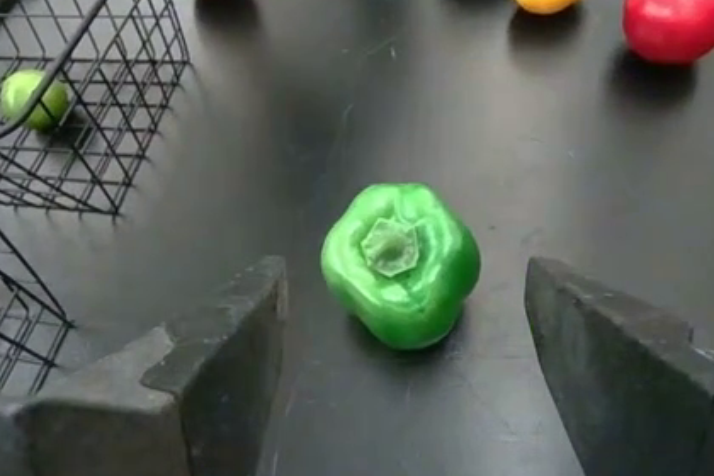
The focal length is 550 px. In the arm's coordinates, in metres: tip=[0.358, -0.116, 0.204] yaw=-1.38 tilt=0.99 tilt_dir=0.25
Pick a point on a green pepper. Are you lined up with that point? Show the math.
Green pepper: pixel (400, 262)
Going straight down, the gripper lands at: (419, 465)
Offset right in the picture ≈ -0.004 m
Offset up in the picture ≈ 0.075 m
Picture right, in the arm's axes = (cos(yaw), sin(yaw)) = (cos(-1.38), sin(-1.38)) = (0.190, -0.982)
Picture up, in the arm's axes = (-sin(yaw), cos(yaw)) = (0.982, 0.190)
Move = offset right × picture right + offset up × picture up = -0.004 × (0.190, -0.982) + 0.075 × (0.982, 0.190) = (0.073, 0.018) m
New position = tip + move = (0.358, -0.116) + (0.073, 0.018) = (0.431, -0.098) m
Length of the move = √(0.073² + 0.018²) = 0.075 m
Lined up (within 0.02 m)? 0.075 ≥ 0.02, so no
